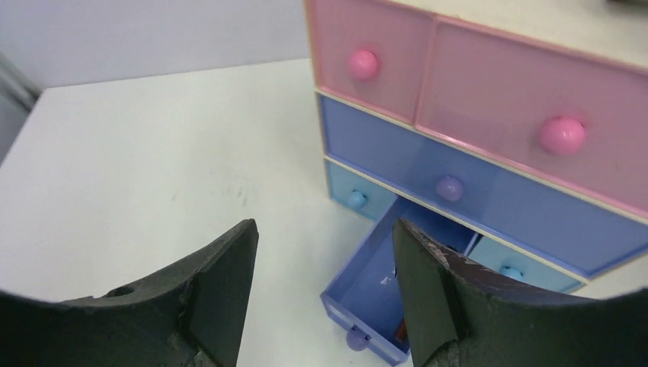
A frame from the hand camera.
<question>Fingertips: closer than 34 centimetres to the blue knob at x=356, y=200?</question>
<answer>Yes</answer>
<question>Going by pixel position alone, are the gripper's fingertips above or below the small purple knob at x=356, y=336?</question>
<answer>Above</answer>
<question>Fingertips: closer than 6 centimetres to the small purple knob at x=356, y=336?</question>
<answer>No</answer>
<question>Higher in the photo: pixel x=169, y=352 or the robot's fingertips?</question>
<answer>The robot's fingertips</answer>
